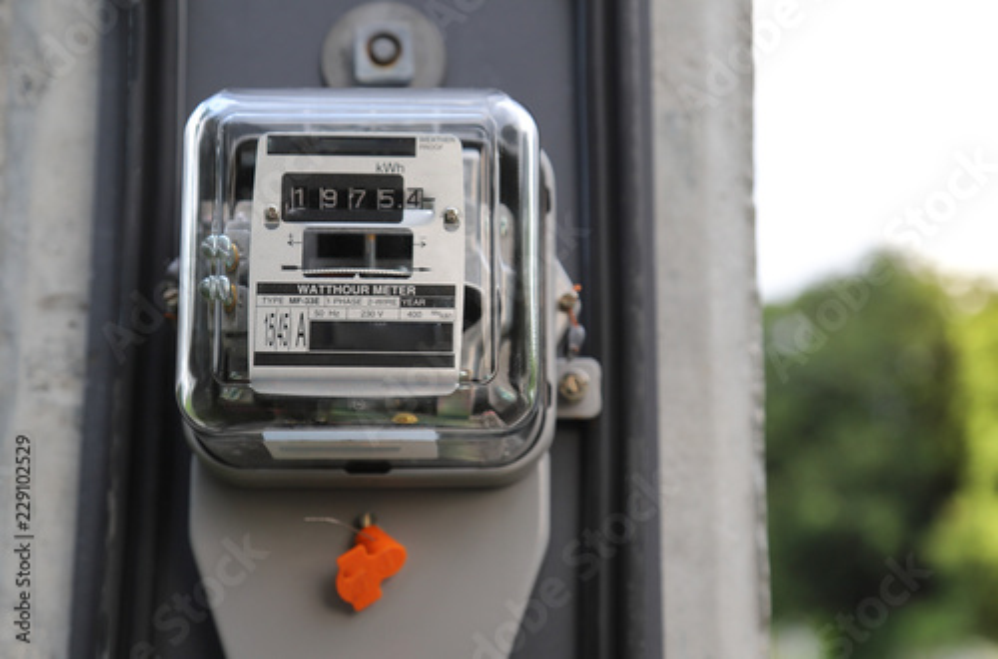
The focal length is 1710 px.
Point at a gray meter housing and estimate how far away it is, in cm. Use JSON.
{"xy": [364, 286], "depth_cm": 55.9}
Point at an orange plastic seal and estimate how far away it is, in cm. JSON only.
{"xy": [368, 568], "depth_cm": 59.2}
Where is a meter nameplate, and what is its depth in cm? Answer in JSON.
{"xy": [356, 264], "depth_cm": 56.6}
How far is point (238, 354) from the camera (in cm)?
56.8
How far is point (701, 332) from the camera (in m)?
0.62
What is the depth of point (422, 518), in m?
0.61
